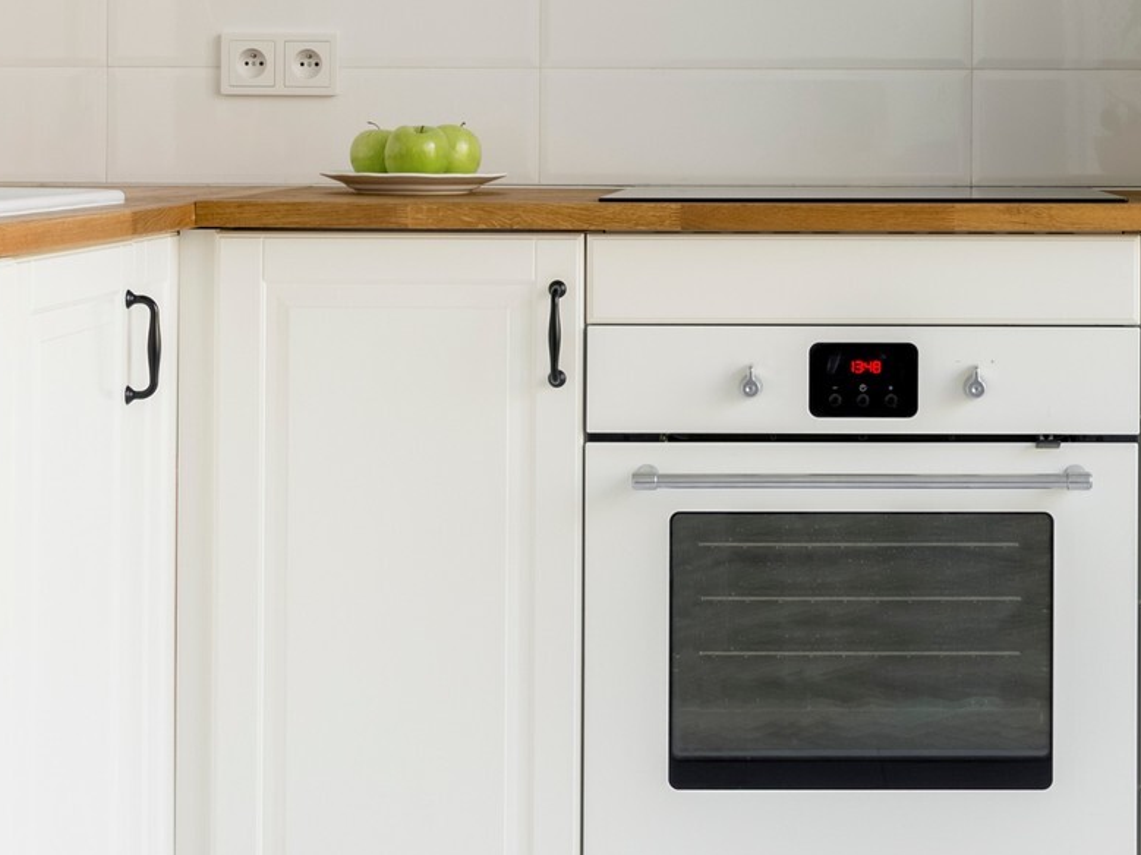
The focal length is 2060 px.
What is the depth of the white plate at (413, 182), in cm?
239.5
